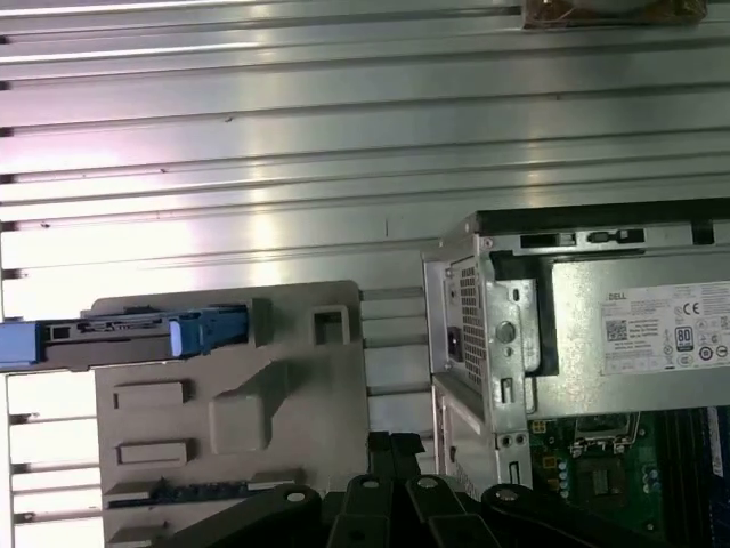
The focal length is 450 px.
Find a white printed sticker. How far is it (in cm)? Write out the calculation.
Pixel: (665, 328)
Opposite edges: (664, 287), (669, 370)
Size in the image = √((669 - 664)² + (370 - 287)²) = 83 px
Real size ≈ 4.1 cm
Distance from the camera = focal length · real size / size in the image = 450 · 4.1 / 83 = 22.2 cm
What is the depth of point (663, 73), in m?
0.389
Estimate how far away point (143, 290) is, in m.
0.372
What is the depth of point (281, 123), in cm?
38.1
